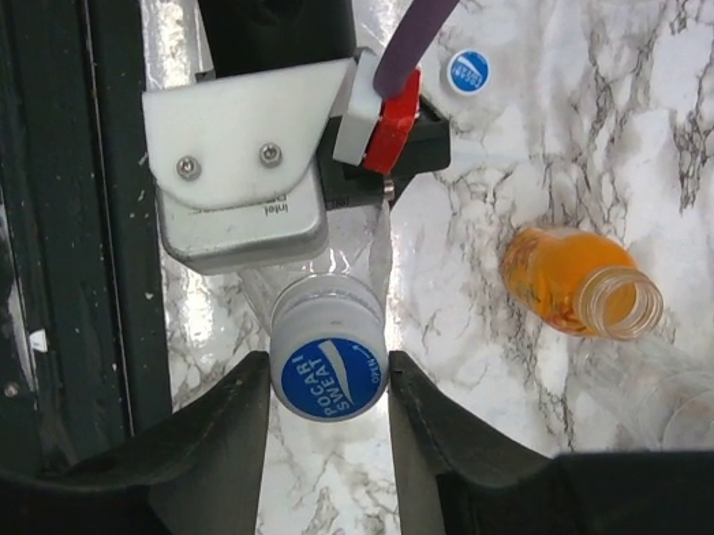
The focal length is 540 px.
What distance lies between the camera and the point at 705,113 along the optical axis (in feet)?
1.25

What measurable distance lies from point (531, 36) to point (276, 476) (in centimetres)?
36.9

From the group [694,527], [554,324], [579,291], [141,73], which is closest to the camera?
[694,527]

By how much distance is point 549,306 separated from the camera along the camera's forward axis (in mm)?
323

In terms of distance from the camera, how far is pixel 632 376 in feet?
1.15

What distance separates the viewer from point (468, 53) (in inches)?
13.63

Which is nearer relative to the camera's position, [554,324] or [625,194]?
[554,324]

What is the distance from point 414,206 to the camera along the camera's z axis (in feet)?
1.24

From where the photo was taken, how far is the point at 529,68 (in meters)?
0.36

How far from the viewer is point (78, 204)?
1.189 feet

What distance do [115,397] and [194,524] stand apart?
36.2 cm

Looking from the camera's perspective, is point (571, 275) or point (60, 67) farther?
point (60, 67)

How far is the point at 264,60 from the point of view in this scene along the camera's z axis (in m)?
0.19

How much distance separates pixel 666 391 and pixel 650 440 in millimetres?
30

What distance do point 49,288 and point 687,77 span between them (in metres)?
0.47

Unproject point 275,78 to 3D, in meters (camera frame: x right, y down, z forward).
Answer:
(-0.020, -0.046, 0.132)

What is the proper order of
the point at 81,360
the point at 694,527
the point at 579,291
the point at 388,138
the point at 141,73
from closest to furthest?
1. the point at 694,527
2. the point at 388,138
3. the point at 579,291
4. the point at 141,73
5. the point at 81,360

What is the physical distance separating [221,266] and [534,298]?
247 mm

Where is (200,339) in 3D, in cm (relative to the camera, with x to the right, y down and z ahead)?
(-11.4, 5.2, 38.6)

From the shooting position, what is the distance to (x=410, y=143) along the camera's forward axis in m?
0.18

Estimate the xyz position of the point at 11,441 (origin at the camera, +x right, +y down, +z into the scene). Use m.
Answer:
(-0.258, 0.130, 0.387)

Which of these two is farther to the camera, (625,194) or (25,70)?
(625,194)

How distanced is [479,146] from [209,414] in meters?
0.32
